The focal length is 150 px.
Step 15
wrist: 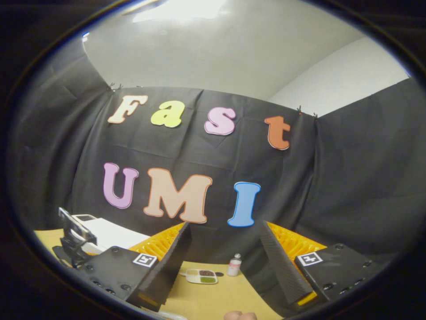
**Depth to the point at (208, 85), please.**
203.2 centimetres

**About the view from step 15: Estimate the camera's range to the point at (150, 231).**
67.9 centimetres

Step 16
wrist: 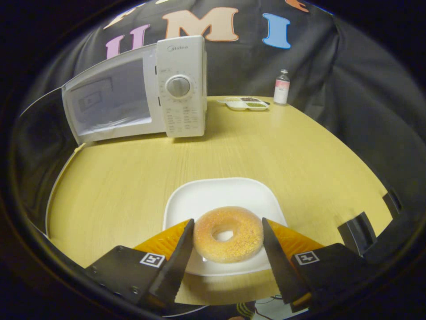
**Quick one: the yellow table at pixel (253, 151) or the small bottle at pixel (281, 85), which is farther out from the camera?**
The small bottle

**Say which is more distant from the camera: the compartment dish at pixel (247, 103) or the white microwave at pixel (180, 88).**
The compartment dish

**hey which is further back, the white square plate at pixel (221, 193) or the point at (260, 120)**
The point at (260, 120)

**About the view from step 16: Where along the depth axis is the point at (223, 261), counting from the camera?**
9.0 centimetres

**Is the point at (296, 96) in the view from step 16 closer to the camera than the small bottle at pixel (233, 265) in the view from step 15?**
No

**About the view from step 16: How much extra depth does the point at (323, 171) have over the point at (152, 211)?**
3.8 centimetres

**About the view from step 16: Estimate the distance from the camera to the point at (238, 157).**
25.5 centimetres

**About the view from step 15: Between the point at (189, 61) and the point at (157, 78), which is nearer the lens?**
The point at (189, 61)

